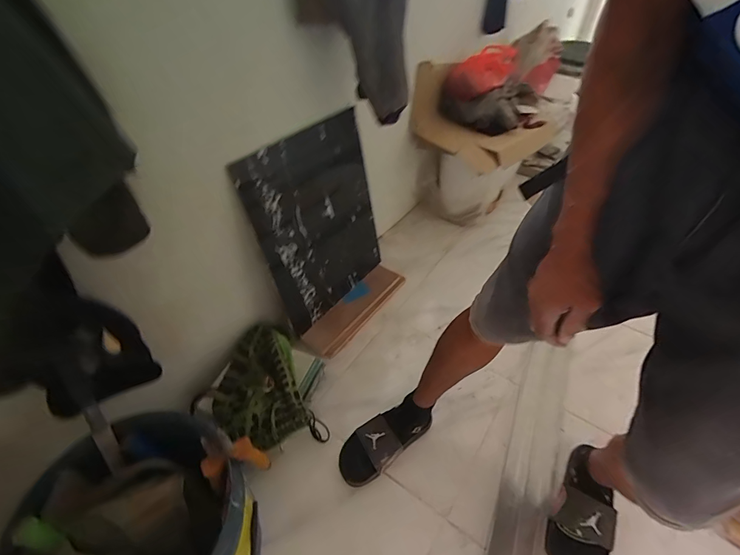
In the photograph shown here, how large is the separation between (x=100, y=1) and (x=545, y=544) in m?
1.113

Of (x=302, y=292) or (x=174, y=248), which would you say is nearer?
(x=174, y=248)

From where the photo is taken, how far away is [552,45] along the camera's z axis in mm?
1600

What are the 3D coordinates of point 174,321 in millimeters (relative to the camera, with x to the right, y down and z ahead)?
(-478, 108, 888)

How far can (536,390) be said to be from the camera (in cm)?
96.5

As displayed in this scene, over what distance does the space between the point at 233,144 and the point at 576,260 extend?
92.3cm

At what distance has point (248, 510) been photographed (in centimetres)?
65.8

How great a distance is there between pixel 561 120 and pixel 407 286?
4.526ft

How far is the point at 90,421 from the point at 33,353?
5.72 inches

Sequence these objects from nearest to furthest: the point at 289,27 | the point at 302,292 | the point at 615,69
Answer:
the point at 615,69, the point at 289,27, the point at 302,292

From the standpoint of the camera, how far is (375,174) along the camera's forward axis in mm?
1308

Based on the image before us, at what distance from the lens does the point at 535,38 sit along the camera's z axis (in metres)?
1.536

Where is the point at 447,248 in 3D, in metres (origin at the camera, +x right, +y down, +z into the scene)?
(0.303, -0.115, 1.419)

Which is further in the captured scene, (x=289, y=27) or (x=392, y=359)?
(x=392, y=359)

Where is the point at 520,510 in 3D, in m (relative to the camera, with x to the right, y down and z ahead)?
(0.323, 0.501, 0.781)

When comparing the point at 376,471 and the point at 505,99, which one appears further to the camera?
the point at 505,99

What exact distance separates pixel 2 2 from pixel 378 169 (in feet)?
3.418

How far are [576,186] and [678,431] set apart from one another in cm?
29.5

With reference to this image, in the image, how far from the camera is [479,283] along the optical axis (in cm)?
127.6

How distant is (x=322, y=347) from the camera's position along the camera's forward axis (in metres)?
1.059

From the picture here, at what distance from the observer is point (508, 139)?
48.89 inches

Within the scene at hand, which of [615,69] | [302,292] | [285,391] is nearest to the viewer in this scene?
[615,69]

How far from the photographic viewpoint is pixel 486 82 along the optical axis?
4.413 feet
